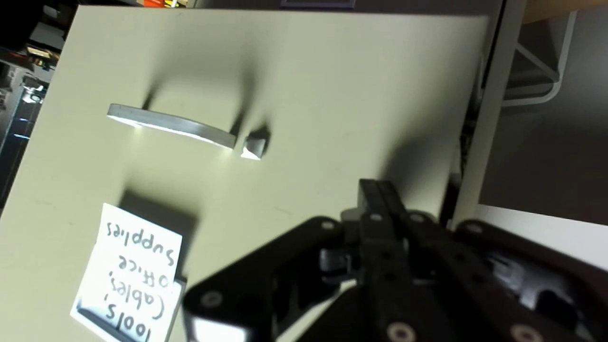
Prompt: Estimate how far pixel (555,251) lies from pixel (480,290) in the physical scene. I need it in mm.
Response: Around 46 millimetres.

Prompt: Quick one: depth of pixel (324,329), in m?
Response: Roughly 0.080 metres.

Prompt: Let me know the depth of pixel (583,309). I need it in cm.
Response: Depth: 9.4 centimetres.

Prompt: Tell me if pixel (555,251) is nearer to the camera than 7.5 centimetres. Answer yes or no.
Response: no

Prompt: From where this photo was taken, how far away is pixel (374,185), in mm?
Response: It's about 158 millimetres away.

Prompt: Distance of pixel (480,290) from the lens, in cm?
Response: I'd say 8.3 centimetres.

